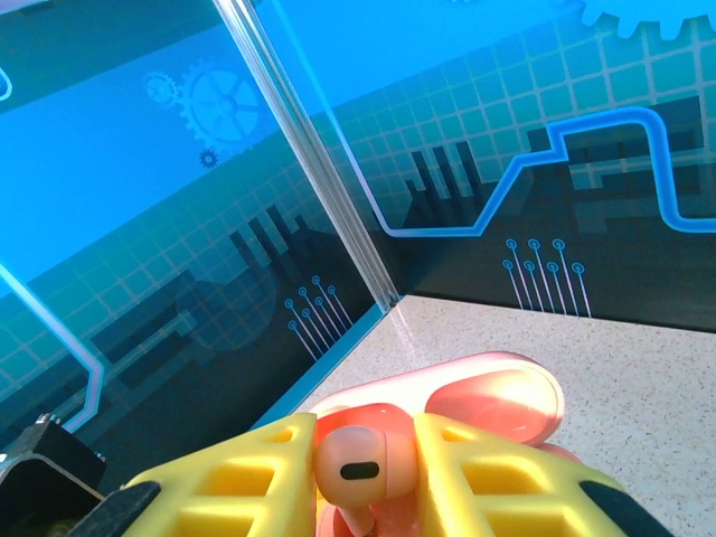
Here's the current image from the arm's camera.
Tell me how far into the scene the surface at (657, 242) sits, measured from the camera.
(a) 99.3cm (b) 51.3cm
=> (b)
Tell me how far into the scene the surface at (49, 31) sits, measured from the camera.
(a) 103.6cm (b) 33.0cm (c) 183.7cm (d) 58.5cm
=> (d)
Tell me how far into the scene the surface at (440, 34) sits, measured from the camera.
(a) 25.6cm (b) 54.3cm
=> (b)
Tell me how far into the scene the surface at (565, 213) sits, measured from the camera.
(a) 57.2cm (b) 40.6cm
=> (a)
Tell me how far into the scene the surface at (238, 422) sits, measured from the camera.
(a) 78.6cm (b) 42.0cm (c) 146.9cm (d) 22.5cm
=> (a)
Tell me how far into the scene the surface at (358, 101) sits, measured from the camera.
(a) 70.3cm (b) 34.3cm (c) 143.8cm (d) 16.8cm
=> (a)
